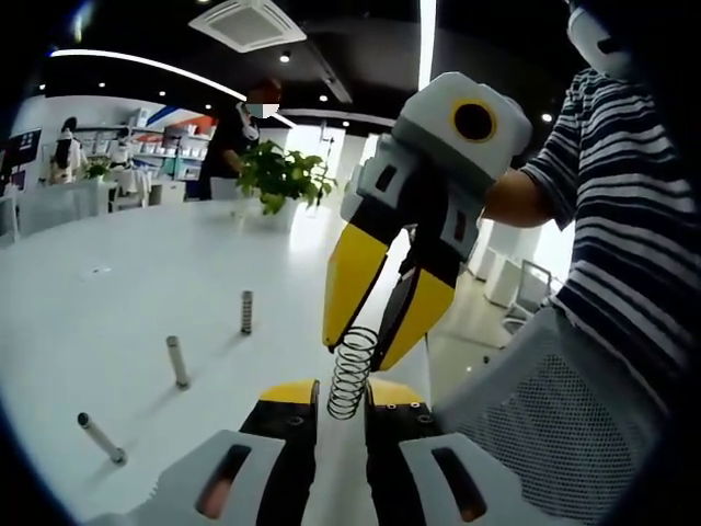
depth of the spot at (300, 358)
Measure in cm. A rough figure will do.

25 cm

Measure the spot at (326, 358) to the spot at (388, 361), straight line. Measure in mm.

196 mm

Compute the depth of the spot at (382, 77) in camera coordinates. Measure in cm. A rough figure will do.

279 cm

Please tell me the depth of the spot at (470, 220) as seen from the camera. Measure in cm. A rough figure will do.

12 cm

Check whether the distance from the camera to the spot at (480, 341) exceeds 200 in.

No

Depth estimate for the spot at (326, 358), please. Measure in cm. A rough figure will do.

26 cm

